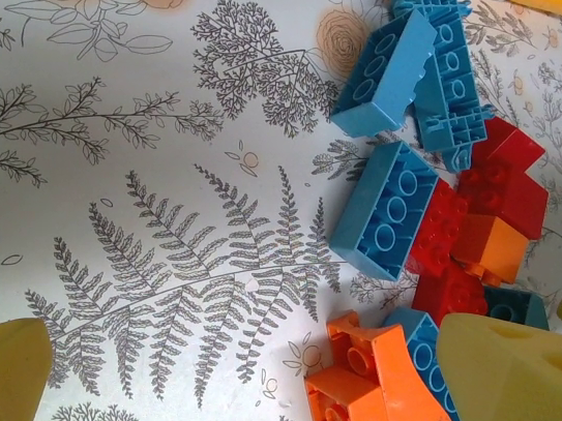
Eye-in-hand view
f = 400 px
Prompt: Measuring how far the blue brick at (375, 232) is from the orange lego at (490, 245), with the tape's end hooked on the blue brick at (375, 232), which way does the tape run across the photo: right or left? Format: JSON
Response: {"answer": "right"}

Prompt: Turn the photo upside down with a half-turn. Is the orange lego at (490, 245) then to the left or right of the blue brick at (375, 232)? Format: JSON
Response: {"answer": "left"}

